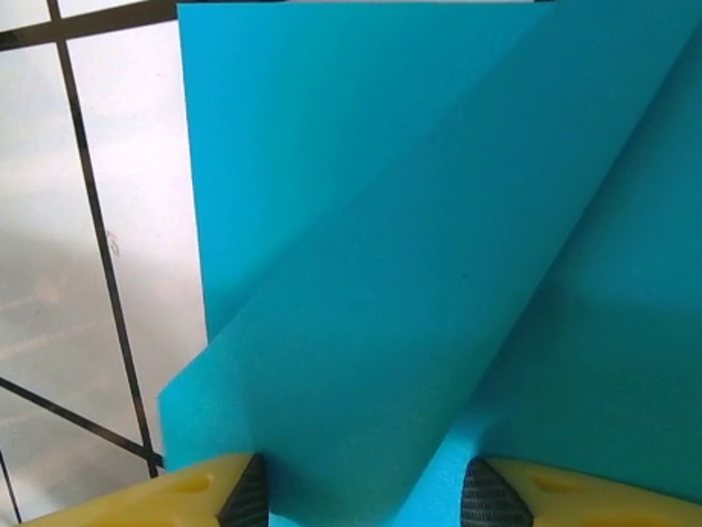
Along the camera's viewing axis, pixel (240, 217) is 10.4 centimetres out.
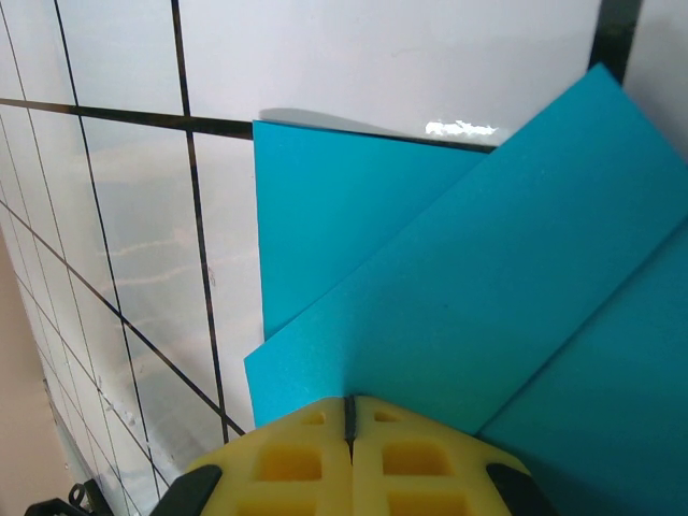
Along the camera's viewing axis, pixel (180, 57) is 10.9 centimetres out.
